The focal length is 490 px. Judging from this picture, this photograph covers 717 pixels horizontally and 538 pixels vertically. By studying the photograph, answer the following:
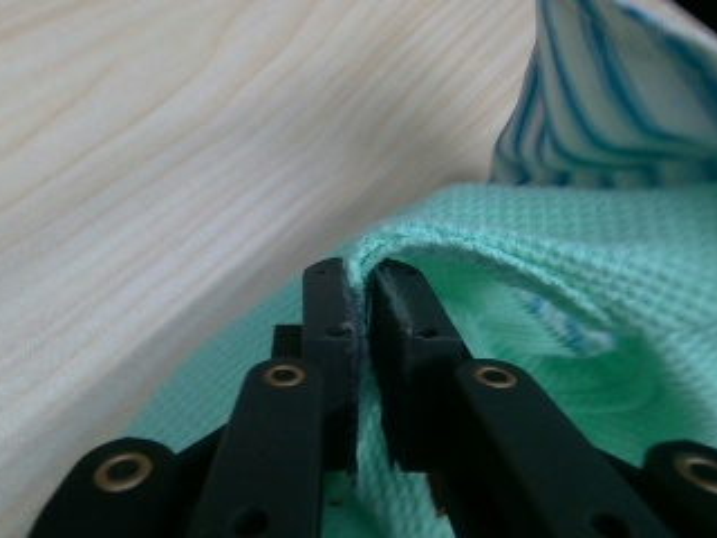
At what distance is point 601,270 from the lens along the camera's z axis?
0.102 m

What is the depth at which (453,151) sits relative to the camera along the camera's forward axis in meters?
0.198

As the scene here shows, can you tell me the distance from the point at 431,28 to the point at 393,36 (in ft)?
0.079

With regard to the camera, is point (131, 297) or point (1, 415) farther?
point (131, 297)

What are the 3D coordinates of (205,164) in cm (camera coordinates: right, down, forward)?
(-5.0, -3.4, 15.4)

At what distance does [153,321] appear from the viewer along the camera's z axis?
12.8cm

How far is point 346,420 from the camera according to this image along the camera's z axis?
78 mm

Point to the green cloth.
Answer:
(626,279)

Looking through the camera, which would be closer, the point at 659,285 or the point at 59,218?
the point at 659,285

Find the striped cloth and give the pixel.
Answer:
(626, 101)

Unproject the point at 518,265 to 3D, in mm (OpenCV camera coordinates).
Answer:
(33, -1, 103)

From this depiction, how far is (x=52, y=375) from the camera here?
0.114 m

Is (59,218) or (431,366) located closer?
(431,366)

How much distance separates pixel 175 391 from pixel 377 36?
0.172 m

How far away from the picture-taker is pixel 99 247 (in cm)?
13.1

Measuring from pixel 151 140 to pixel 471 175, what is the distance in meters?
0.119

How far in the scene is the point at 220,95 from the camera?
0.169 m

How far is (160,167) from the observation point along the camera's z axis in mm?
148

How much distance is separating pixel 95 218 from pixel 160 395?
0.059m
